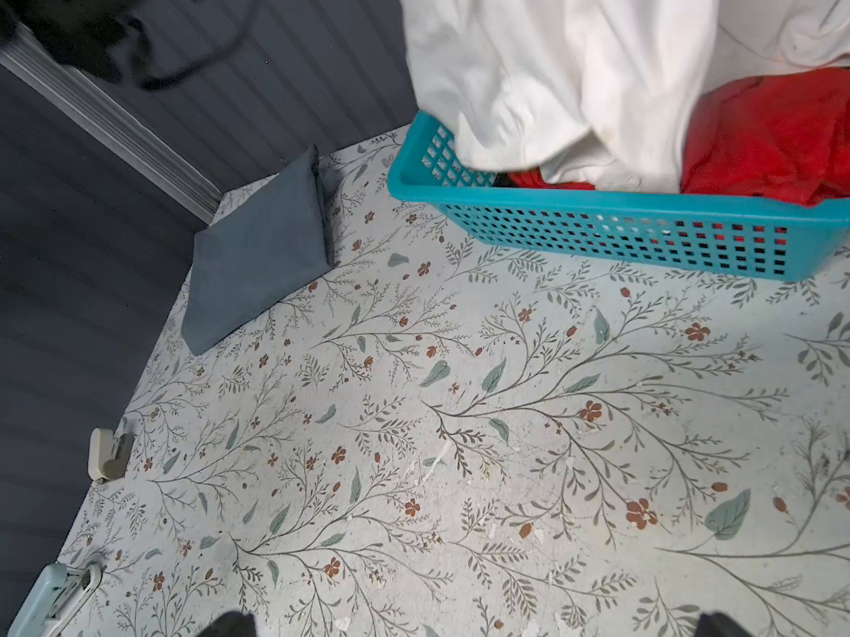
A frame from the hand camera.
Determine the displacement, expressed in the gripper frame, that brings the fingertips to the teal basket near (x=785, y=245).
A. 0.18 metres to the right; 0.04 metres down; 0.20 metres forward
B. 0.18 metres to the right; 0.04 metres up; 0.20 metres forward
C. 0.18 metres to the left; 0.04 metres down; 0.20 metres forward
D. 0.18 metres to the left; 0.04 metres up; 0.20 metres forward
B
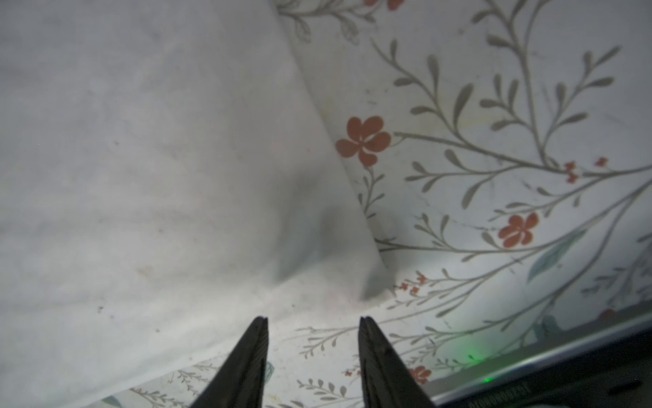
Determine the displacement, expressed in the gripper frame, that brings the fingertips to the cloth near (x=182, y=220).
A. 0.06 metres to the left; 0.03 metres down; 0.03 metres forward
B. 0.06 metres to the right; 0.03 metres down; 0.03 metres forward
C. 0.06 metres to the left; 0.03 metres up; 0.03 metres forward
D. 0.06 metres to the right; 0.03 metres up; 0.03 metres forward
C
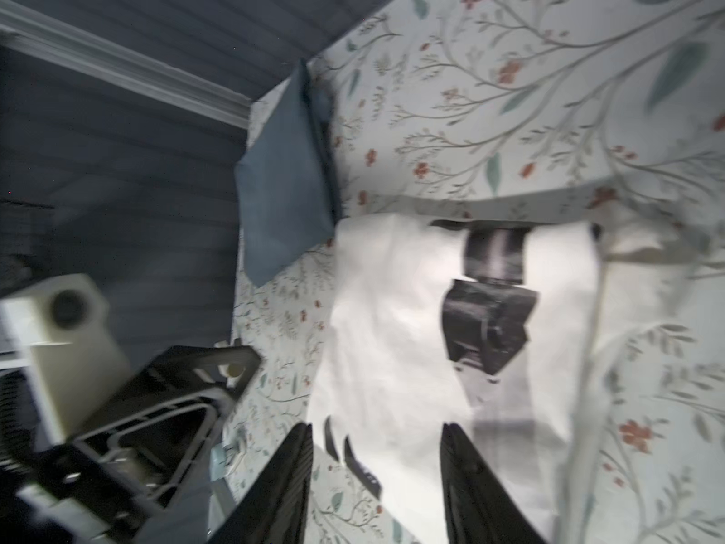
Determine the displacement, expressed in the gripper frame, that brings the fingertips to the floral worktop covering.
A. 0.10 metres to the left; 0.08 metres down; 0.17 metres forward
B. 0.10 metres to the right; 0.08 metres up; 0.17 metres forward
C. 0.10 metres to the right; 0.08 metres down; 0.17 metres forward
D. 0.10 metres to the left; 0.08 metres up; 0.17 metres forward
B
